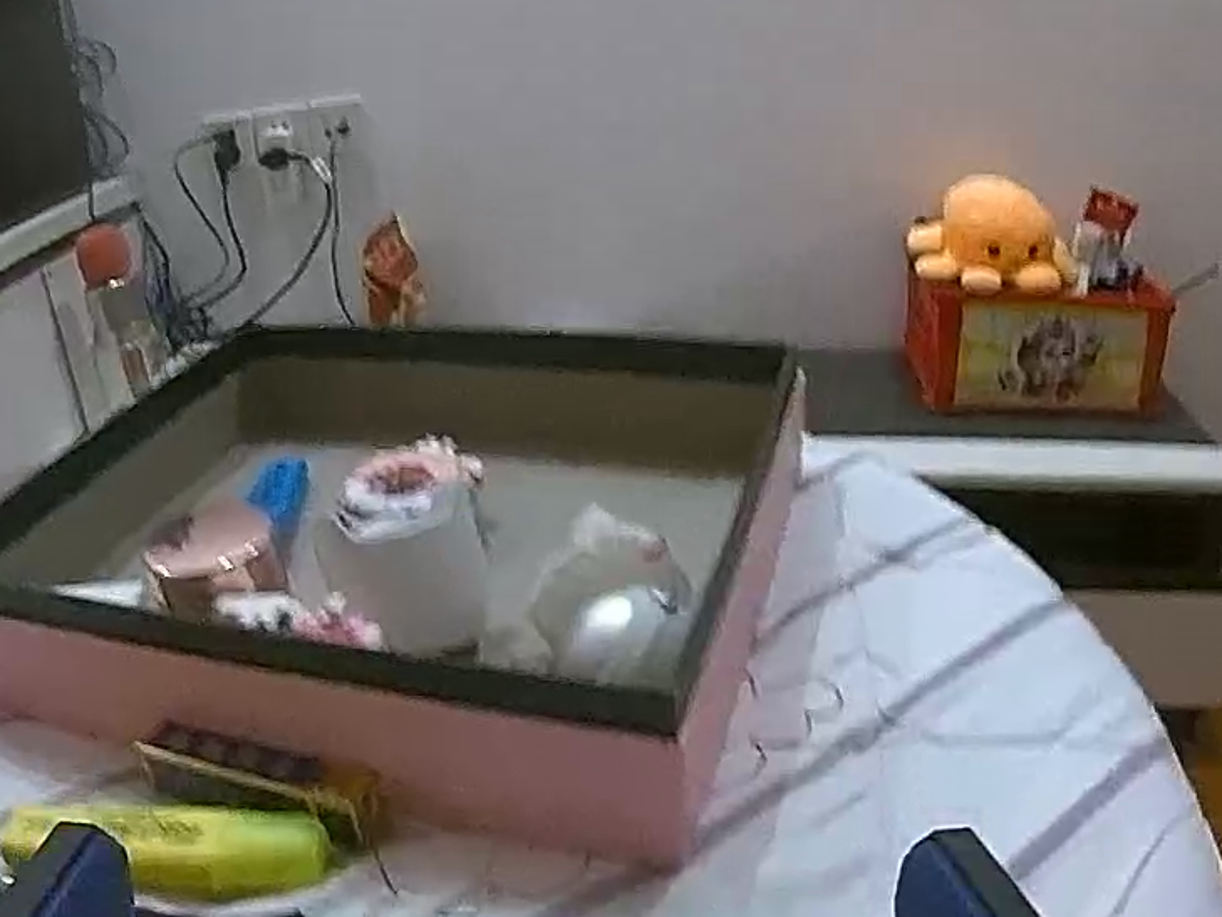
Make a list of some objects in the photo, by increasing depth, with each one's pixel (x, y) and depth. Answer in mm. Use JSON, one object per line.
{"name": "orange plush toy", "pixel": [991, 235], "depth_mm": 1059}
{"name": "red box", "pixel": [1102, 352], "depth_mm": 1088}

